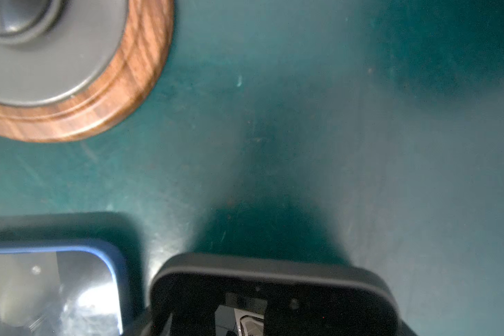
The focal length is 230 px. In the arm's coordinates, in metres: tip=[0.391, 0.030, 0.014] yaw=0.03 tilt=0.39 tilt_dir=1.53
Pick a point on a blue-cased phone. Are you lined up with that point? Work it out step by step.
Blue-cased phone: at (25, 306)
Spot straight below the gripper: (260, 290)
Error right in the image ≈ -0.090 m
Error up in the image ≈ 0.002 m
Image right, in the arm's axes = (cos(yaw), sin(yaw)) = (cos(0.03), sin(0.03)) = (1.000, 0.030)
Image up, in the arm's axes = (-sin(yaw), cos(yaw)) = (-0.030, 1.000)
Move = error right × image right + error up × image up = -0.090 × (1.000, 0.030) + 0.002 × (-0.030, 1.000) = (-0.090, -0.001) m
Goal = tip + move = (0.391, 0.030) + (-0.090, -0.001) = (0.301, 0.029) m
Distance to move = √((-0.090)² + (-0.001)²) = 0.090 m
Lined up (within 0.02 m)? 0.090 ≥ 0.02, so no
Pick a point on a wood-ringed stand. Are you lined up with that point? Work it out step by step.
Wood-ringed stand: at (124, 83)
Spot straight below the gripper: (260, 290)
Error right in the image ≈ -0.049 m
Error up in the image ≈ 0.079 m
Image right, in the arm's axes = (cos(yaw), sin(yaw)) = (cos(0.03), sin(0.03)) = (1.000, 0.030)
Image up, in the arm's axes = (-sin(yaw), cos(yaw)) = (-0.030, 1.000)
Move = error right × image right + error up × image up = -0.049 × (1.000, 0.030) + 0.079 × (-0.030, 1.000) = (-0.051, 0.078) m
Goal = tip + move = (0.391, 0.030) + (-0.051, 0.078) = (0.340, 0.108) m
Distance to move = √((-0.051)² + 0.078²) = 0.093 m
Lined up (within 0.02 m)? 0.093 ≥ 0.02, so no
